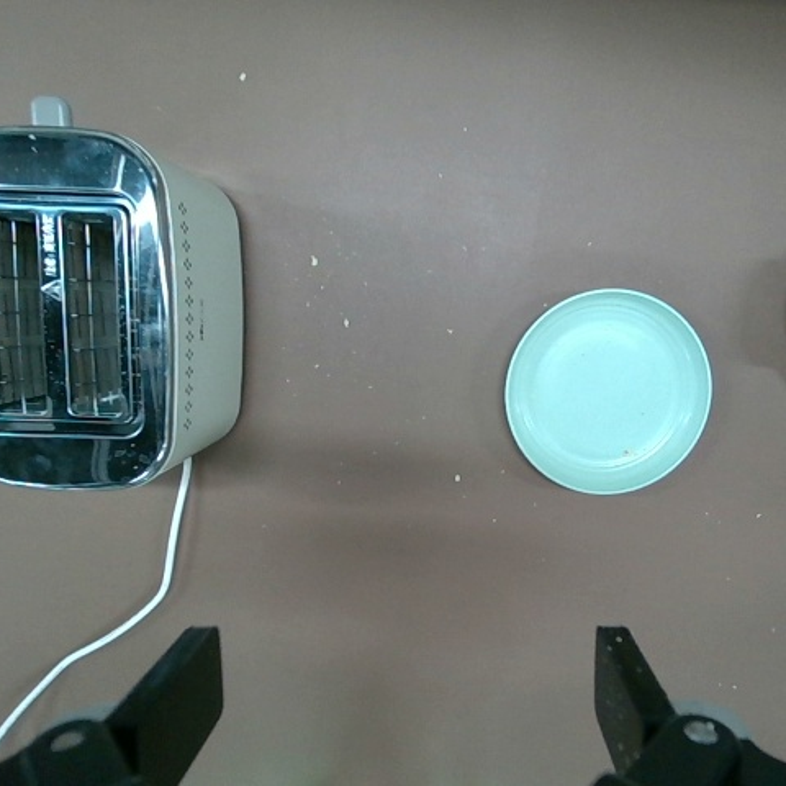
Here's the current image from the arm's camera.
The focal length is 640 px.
Input: Before grasping the toaster near (85, 313), what lateral and vertical alignment move is needed? Give it in m. Use a full sentence.
Output: To face the toaster near (85, 313) head-on, the hand should translate 0.25 metres left and 0.10 metres up.
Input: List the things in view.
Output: A toaster with a white cord, a light green plate, scattered crumbs and two black gripper fingers are in view on a brownish-grey surface.
Input: How far is it, along the gripper's heading, from the fingertips to the toaster near (85, 313)? Give it in m. Use a full sentence.
Output: Counting only the direction the gripper points, the toaster near (85, 313) is ahead of the jaw tips by 0.29 metres.
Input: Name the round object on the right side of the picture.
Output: A light green plate
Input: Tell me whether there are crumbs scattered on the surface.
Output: Yes, there are small crumbs scattered on the surface.
